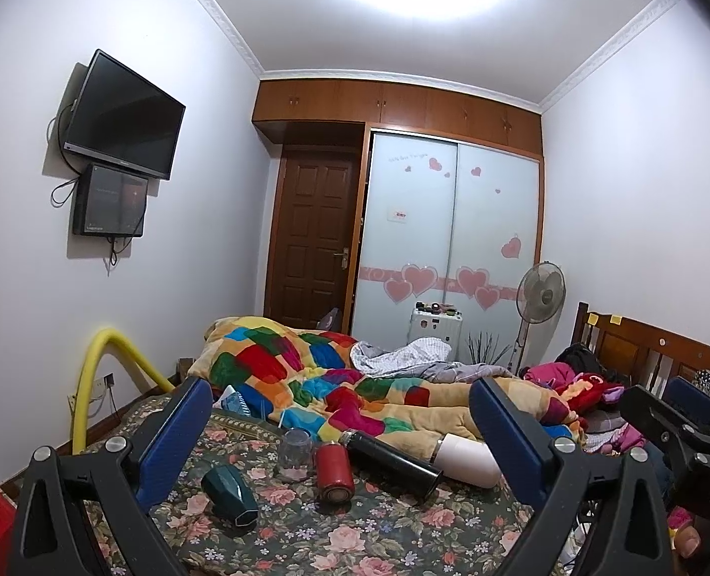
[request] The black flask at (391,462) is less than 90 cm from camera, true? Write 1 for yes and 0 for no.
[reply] 1
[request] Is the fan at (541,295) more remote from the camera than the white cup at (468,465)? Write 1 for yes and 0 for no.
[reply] 1
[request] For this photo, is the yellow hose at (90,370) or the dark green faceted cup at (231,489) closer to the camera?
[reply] The dark green faceted cup.
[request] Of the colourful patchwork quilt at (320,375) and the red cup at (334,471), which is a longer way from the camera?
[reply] The colourful patchwork quilt.
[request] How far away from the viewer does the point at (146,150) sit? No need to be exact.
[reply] 109 cm.
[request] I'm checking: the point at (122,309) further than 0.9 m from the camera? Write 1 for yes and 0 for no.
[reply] 1
